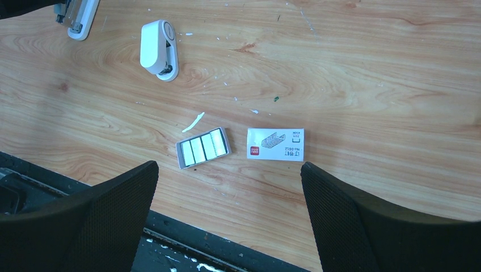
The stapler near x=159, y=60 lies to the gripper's left.
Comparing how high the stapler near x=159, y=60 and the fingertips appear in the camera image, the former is higher.
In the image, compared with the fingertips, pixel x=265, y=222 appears lower.
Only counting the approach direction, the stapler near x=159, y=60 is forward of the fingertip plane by 6 inches.
